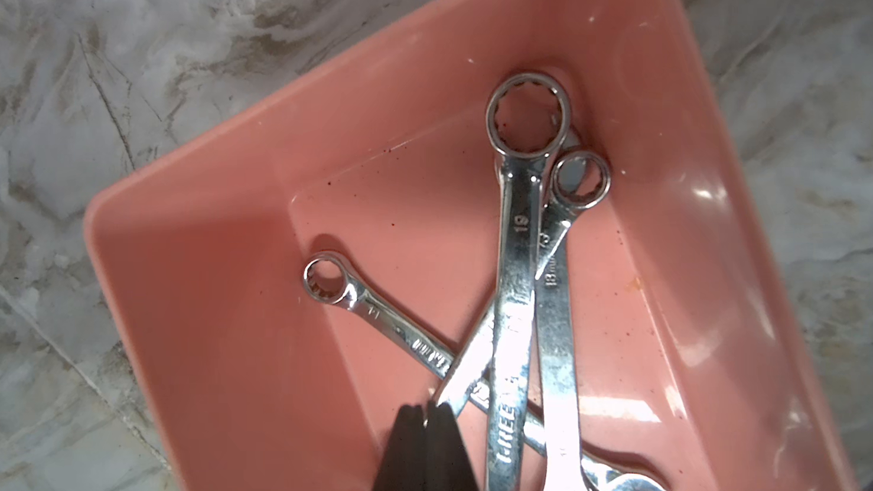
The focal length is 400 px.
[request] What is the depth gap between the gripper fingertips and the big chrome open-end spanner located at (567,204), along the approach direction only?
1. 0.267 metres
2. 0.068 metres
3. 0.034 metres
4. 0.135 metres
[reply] 2
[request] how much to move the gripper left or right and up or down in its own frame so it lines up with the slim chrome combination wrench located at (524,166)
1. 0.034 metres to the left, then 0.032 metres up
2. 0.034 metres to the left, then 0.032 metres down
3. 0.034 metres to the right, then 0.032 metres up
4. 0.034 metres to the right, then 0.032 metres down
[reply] 3
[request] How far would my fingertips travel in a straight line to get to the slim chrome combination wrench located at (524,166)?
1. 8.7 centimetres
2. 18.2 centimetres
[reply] 1
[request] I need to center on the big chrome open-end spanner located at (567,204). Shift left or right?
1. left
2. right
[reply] 2
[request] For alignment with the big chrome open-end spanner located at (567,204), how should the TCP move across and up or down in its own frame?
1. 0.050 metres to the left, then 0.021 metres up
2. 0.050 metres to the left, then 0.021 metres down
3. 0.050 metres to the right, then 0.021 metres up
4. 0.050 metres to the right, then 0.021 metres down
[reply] 3
